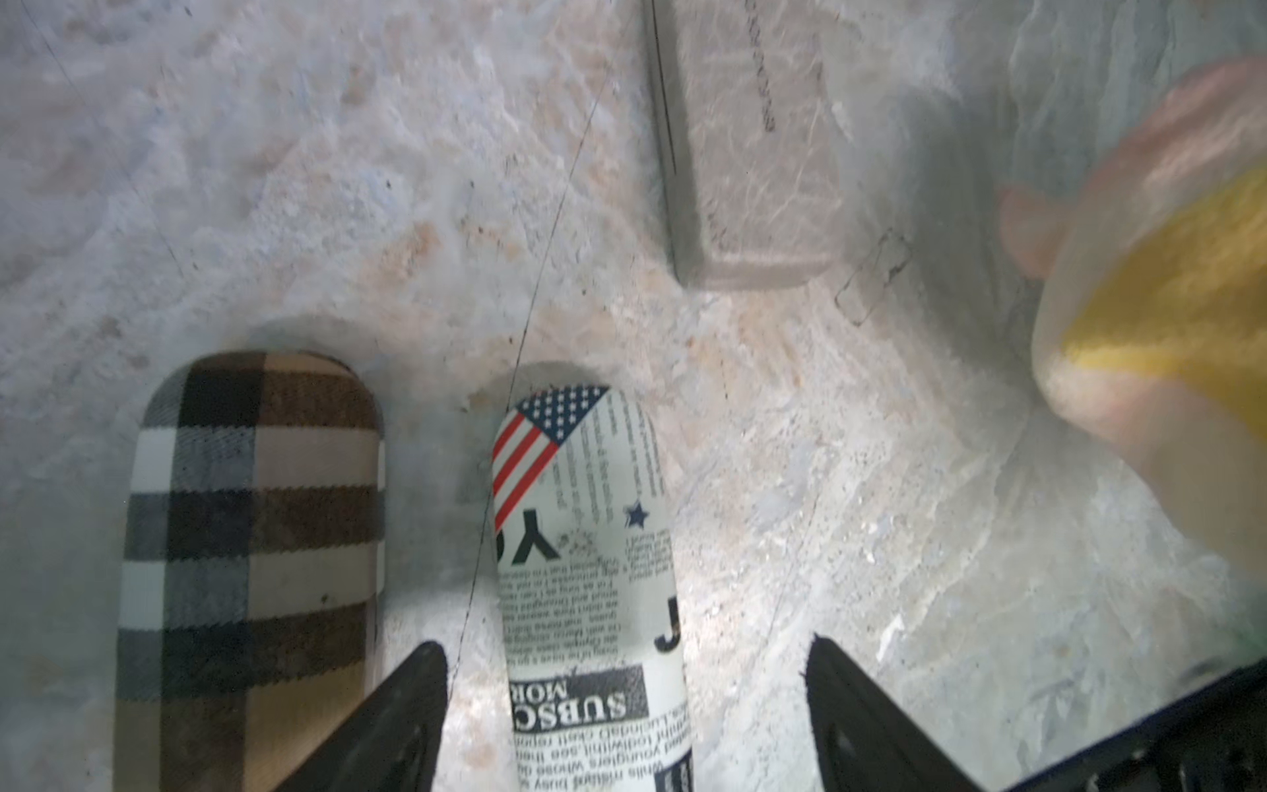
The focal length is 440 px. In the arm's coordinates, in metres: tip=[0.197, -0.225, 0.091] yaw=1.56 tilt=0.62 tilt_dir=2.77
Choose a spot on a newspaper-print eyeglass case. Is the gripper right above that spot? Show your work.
Newspaper-print eyeglass case: at (583, 548)
Spot straight below the gripper: (586, 585)
Gap right in the picture ≈ -0.001 m
Gap up in the picture ≈ 0.012 m
Picture right, in the arm's axes = (cos(yaw), sin(yaw)) = (cos(1.56), sin(1.56)) = (0.011, 1.000)
Picture up, in the arm's axes = (-sin(yaw), cos(yaw)) = (-1.000, 0.011)
Move = gap right × picture right + gap up × picture up = -0.001 × (0.011, 1.000) + 0.012 × (-1.000, 0.011) = (-0.012, -0.001) m
Goal = tip + move = (0.197, -0.225) + (-0.012, -0.001) = (0.185, -0.226) m
Distance to move = √((-0.012)² + (-0.001)²) = 0.012 m
Lined up (within 0.02 m)? 0.012 < 0.02, so yes
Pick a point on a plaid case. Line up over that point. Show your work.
Plaid case: at (254, 548)
Spot straight below the gripper: (586, 585)
Gap right in the picture ≈ -0.093 m
Gap up in the picture ≈ 0.017 m
Picture right, in the arm's axes = (cos(yaw), sin(yaw)) = (cos(1.56), sin(1.56)) = (0.011, 1.000)
Picture up, in the arm's axes = (-sin(yaw), cos(yaw)) = (-1.000, 0.011)
Move = gap right × picture right + gap up × picture up = -0.093 × (0.011, 1.000) + 0.017 × (-1.000, 0.011) = (-0.018, -0.093) m
Goal = tip + move = (0.197, -0.225) + (-0.018, -0.093) = (0.179, -0.318) m
Distance to move = √((-0.018)² + (-0.093)²) = 0.095 m
Lined up before moving (within 0.02 m)? 0.095 ≥ 0.02, so no
